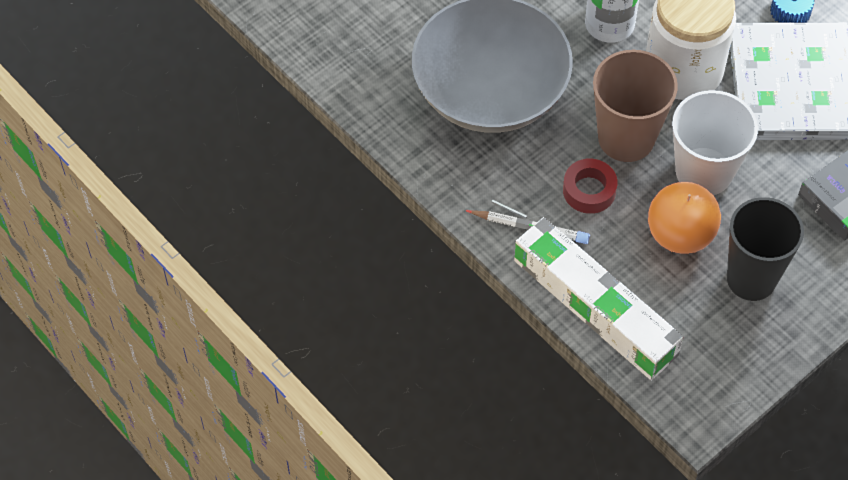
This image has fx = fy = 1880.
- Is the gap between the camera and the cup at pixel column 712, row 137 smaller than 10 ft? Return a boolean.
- true
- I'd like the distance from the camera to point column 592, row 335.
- 6.0 ft
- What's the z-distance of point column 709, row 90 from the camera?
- 6.5 ft
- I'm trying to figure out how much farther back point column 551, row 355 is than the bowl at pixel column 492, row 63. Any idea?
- 1.7 ft
